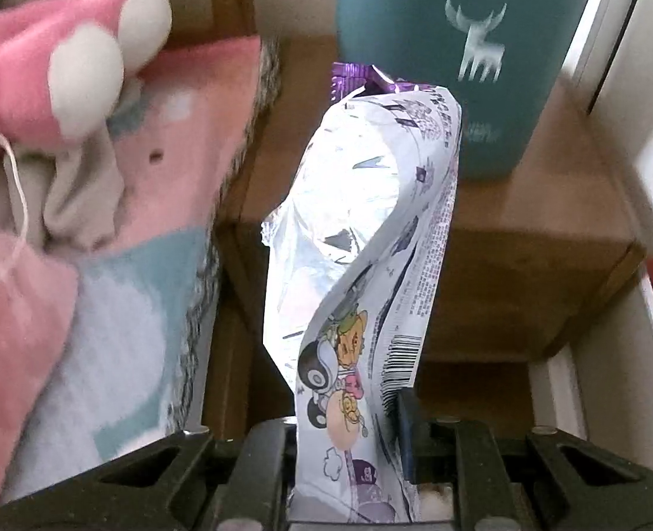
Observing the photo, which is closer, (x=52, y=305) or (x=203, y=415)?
(x=52, y=305)

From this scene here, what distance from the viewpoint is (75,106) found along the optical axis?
307 millimetres

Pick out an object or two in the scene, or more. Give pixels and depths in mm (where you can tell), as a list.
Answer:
- crinkled snack wrapper (375, 232)
- plush toy (51, 67): 278 mm

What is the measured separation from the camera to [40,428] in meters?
0.296

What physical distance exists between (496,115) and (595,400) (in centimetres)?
53.8

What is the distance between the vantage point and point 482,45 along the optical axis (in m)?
0.294

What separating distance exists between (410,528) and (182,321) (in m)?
0.376

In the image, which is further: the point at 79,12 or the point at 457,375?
the point at 457,375

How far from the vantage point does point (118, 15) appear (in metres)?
0.380

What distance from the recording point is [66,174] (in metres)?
0.369

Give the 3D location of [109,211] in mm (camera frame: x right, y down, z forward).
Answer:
(-218, -57, 395)

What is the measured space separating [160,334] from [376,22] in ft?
1.050

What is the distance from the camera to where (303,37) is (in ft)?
2.145

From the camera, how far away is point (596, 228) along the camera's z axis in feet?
1.417

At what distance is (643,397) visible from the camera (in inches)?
18.65

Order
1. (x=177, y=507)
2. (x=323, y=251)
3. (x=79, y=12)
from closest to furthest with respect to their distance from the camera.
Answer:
(x=177, y=507) → (x=323, y=251) → (x=79, y=12)

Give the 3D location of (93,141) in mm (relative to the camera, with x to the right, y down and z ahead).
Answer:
(-248, -133, 400)

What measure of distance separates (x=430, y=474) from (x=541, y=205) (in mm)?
439
